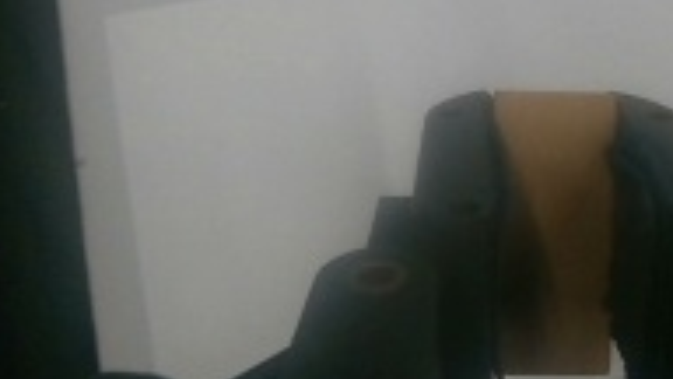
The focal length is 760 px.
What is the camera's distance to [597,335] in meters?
0.097

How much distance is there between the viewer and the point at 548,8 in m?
0.173

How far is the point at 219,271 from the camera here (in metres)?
0.172

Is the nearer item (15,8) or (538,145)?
(538,145)

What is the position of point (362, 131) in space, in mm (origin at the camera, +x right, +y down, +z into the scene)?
(6, -13, 173)

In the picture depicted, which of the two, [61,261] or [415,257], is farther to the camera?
[61,261]

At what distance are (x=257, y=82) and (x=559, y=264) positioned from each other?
3.88 inches

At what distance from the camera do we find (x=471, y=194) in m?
0.080

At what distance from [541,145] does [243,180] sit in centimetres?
9.1

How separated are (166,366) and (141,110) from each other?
55 millimetres

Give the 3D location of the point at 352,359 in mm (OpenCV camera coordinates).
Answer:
(2, 14, 64)

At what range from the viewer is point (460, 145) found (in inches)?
3.57

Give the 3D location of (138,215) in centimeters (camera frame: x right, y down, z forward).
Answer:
(-4.1, 0.5, 17.5)

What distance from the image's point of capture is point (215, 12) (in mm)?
179

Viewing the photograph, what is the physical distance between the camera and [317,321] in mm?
69

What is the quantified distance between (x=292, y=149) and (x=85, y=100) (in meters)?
0.046

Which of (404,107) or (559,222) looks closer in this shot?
(559,222)

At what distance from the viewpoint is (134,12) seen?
180 mm

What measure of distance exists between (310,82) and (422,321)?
115mm

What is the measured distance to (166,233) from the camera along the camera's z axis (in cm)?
17.4

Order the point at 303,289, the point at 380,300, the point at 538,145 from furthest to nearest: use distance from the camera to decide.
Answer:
the point at 303,289 → the point at 538,145 → the point at 380,300

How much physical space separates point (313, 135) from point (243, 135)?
15mm

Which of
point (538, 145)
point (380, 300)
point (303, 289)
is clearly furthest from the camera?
point (303, 289)
